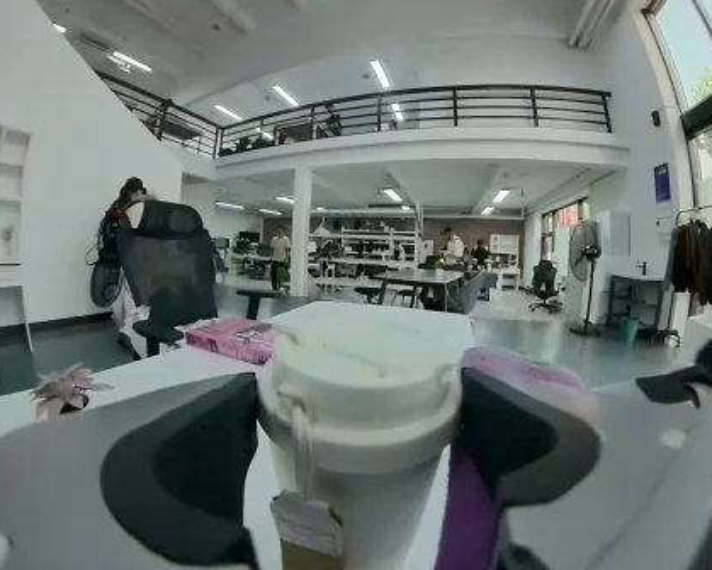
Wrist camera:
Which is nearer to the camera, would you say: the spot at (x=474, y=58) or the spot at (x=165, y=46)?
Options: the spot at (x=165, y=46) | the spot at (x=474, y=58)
the spot at (x=474, y=58)

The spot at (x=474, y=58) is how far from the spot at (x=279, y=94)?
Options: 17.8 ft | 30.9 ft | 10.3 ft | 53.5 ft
17.8 ft

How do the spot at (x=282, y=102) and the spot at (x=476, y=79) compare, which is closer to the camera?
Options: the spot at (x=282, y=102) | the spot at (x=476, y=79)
the spot at (x=476, y=79)

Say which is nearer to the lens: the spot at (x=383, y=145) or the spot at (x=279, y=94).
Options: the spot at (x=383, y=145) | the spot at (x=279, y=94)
the spot at (x=383, y=145)

